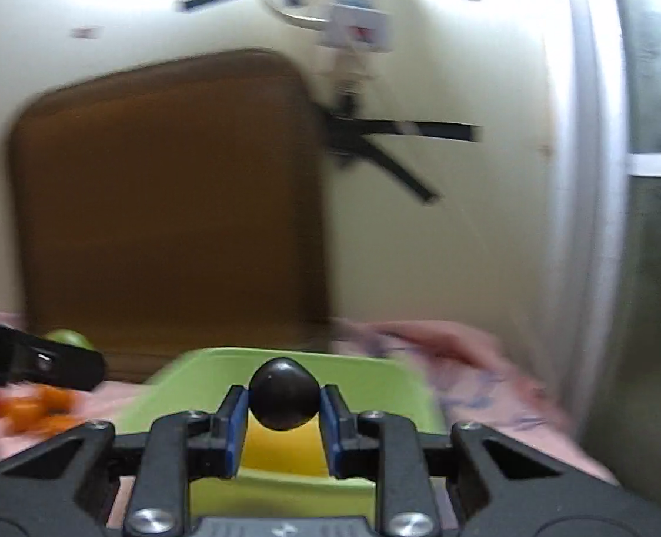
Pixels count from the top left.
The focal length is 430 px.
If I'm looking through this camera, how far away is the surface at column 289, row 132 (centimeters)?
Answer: approximately 43.0 centimeters
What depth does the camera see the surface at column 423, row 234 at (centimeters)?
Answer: approximately 47.6 centimeters
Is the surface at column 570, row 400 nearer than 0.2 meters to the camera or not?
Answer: nope
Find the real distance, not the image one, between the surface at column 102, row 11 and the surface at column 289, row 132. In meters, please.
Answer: approximately 0.287 meters
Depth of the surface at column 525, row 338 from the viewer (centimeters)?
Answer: approximately 50.3 centimeters
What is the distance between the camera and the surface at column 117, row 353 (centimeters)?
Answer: approximately 41.6 centimeters
